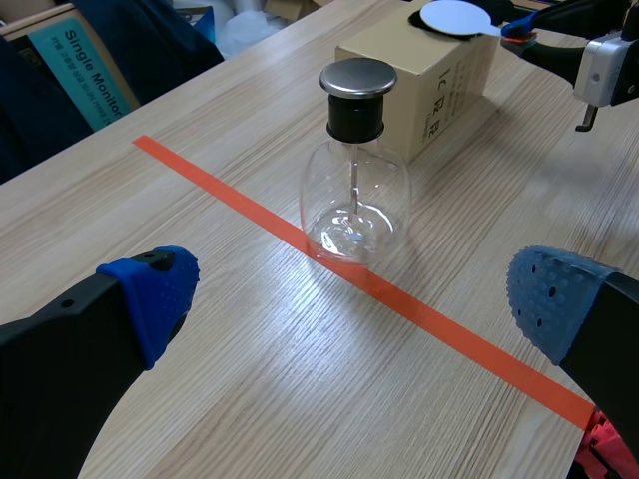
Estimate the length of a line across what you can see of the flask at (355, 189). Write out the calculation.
Actual size ~ 15.9 cm
Edges: (350, 261), (366, 58)
Size in pixels = sqrt((366 - 350)**2 + (261 - 58)**2) = 204 px
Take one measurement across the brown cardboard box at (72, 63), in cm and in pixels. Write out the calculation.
Actual size ~ 8.4 cm
Edges: (53, 82), (99, 38)
Size in pixels = sqrt((99 - 53)**2 + (82 - 38)**2) = 64 px
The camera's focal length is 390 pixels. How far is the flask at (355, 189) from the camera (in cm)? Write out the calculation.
Depth = focal length * actual size / size in pixels = 390 * 15.9 / 204 = 30.4 cm
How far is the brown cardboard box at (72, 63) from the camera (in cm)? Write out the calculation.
Depth = focal length * actual size / size in pixels = 390 * 8.4 / 64 = 51.2 cm
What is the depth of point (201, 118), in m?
0.500
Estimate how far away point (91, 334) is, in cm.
7.5
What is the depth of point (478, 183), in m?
0.399
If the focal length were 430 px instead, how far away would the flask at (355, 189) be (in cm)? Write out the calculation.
Depth = focal length * actual size / size in pixels = 430 * 15.9 / 204 = 33.5 cm
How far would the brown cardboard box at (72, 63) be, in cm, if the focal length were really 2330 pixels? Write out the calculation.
Depth = focal length * actual size / size in pixels = 2330 * 8.4 / 64 = 305.8 cm
